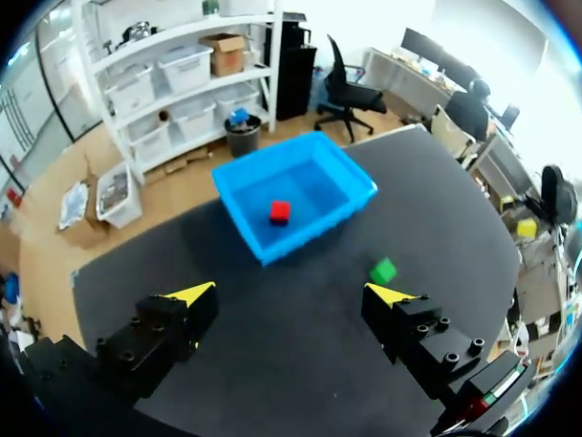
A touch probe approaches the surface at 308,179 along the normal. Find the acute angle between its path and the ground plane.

87°

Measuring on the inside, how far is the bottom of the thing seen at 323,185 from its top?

7 cm

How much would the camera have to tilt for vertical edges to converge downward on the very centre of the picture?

30°

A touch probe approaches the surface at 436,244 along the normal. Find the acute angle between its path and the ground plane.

90°

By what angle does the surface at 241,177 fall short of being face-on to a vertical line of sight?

86°

